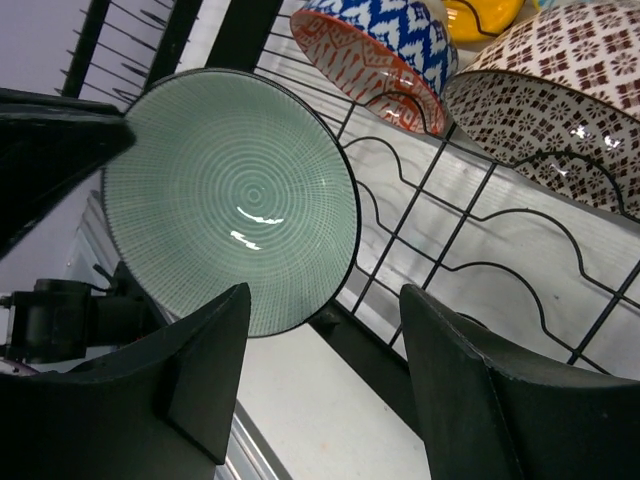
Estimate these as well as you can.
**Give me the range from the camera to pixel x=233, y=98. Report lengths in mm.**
148

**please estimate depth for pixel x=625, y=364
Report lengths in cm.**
20.3

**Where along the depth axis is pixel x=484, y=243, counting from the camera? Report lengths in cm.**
25.5

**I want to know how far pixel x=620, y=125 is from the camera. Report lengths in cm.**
19.5

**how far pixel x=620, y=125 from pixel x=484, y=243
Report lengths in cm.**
9.6

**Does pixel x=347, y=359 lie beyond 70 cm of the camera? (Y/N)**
N.

